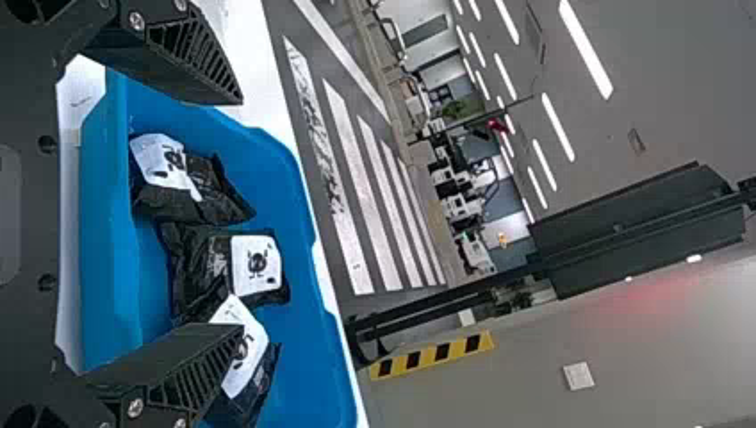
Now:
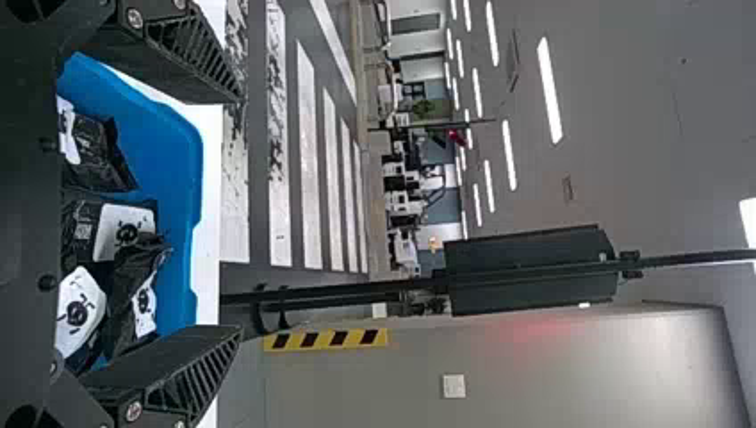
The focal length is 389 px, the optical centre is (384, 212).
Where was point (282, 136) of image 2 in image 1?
[333, 170]
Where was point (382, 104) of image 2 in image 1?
[414, 116]
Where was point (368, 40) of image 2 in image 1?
[384, 60]
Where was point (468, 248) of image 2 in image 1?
[557, 224]
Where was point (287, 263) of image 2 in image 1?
[370, 290]
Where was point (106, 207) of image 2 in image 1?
[234, 240]
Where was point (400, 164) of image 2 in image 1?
[447, 169]
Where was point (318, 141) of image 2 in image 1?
[366, 167]
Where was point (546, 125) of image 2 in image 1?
[591, 84]
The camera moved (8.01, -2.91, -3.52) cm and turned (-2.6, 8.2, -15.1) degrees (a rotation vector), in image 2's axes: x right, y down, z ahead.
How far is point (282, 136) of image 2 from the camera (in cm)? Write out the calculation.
Same point in image 1: (333, 170)
Lens distortion: small
Corrected for the turn = (333, 170) rotated by (2.6, -8.2, 15.1) degrees = (291, 131)
Disparity in x = 291 - 282 = 9 px, too small to triangulate
Depth ≈ 317.8 cm
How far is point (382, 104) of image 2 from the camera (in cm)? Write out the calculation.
Same point in image 1: (414, 116)
Lens distortion: small
Corrected for the turn = (414, 116) rotated by (2.6, -8.2, 15.1) degrees = (385, 102)
Disparity in x = 385 - 382 = 3 px, too small to triangulate
Depth ≈ 829.1 cm
